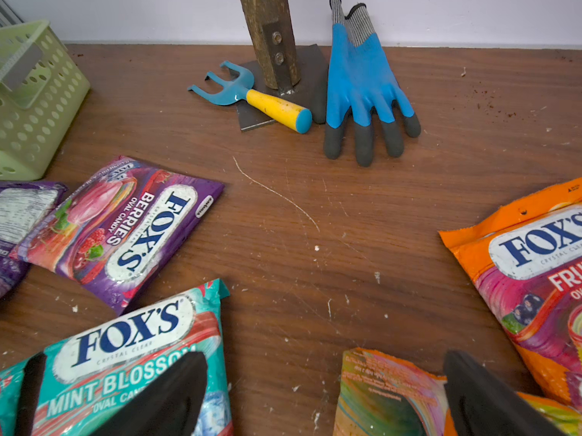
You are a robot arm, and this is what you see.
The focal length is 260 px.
[request] Sweeping right in the camera image, does the gripper travel away from or toward the blue glove?
[reply] toward
[request] Say someone nudges the pale green basket located at (x=23, y=125) straight toward the middle of the picture. Would it slide left or right?
[reply] right
[request] If the robot shifts sideways to the camera's left, does it go away from or toward the pale green basket located at (x=23, y=125)?
[reply] toward
